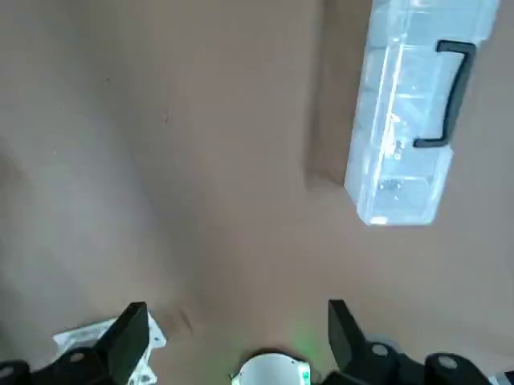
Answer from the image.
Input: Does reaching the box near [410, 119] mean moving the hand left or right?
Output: right
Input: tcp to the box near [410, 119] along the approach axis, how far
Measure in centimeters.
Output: 27.1
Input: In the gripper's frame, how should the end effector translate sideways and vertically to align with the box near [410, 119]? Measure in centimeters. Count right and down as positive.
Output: [21.0, -12.2]
